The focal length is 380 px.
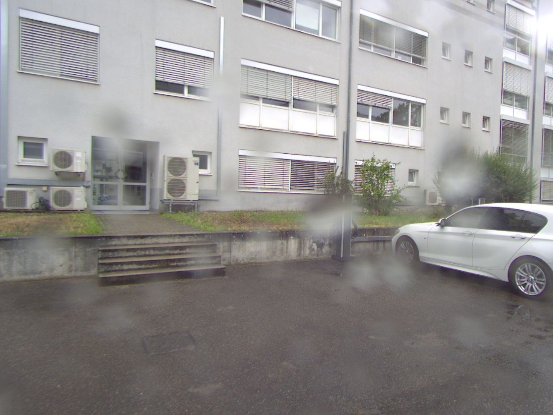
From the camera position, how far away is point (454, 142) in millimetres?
18923

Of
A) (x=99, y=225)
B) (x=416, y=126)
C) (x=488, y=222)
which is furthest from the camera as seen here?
(x=416, y=126)

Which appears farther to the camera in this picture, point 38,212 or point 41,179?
point 41,179

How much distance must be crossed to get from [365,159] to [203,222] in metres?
7.80

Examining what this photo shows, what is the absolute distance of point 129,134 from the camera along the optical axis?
11895 mm

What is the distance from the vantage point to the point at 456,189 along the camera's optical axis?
1325cm

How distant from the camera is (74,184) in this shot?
11315 millimetres

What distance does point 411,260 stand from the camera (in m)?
7.92

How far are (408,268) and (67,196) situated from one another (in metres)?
9.11

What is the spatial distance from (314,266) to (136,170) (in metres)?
11.4

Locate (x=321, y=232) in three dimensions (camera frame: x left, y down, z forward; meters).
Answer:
(-1.04, 0.55, 8.75)

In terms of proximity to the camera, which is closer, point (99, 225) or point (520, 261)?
point (520, 261)

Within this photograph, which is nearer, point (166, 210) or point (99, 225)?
point (99, 225)

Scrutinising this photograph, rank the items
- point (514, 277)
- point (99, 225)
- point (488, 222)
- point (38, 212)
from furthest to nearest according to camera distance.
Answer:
point (38, 212)
point (99, 225)
point (488, 222)
point (514, 277)

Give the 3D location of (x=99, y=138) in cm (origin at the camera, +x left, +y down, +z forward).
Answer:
(642, -242, 1426)

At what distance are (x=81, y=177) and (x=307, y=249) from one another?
23.3ft

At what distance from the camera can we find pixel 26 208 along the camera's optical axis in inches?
408

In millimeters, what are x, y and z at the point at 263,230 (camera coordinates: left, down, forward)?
(274, 457, 8136)

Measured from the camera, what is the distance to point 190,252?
7069mm

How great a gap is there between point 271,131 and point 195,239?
7.58 m

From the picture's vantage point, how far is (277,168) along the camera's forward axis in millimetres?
14380

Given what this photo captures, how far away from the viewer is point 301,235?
27.8ft

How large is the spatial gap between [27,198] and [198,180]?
4.71 meters
